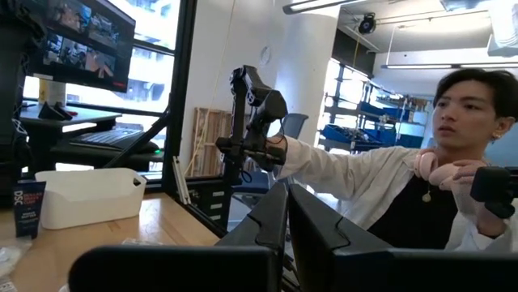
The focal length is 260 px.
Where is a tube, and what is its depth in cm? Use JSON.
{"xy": [29, 191], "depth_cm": 44.9}
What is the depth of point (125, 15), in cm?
119.5
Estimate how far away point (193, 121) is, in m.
3.451
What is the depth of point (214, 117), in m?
3.488
